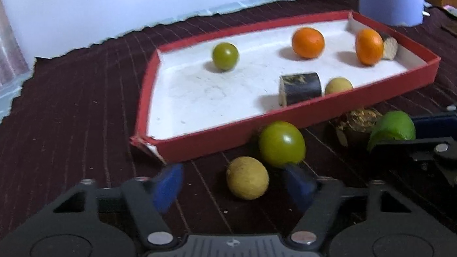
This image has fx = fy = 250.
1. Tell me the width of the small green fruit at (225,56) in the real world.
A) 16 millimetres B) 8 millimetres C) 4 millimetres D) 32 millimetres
D
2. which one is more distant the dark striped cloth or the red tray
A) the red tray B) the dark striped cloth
B
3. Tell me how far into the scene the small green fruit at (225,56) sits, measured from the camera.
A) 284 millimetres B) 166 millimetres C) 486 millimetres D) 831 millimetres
A
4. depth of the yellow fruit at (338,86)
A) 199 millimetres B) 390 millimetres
A
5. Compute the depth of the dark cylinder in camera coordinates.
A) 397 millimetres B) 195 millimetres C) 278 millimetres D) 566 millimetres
B
